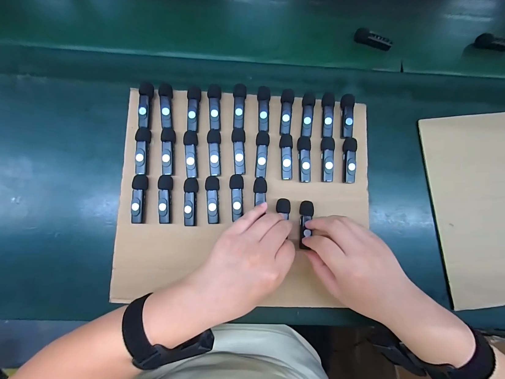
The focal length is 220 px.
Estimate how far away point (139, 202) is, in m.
0.290
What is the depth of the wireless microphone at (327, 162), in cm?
31.2
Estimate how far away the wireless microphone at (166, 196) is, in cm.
29.8
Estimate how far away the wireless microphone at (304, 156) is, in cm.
31.1
